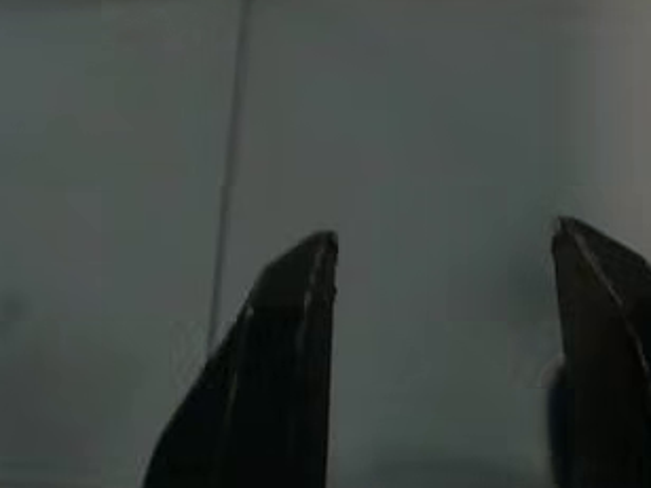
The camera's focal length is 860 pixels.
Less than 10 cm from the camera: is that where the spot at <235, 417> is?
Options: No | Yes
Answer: Yes
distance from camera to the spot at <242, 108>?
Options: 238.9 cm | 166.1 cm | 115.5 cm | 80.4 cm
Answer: 80.4 cm
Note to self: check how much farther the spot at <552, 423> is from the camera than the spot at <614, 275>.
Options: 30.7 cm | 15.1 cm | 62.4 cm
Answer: 62.4 cm
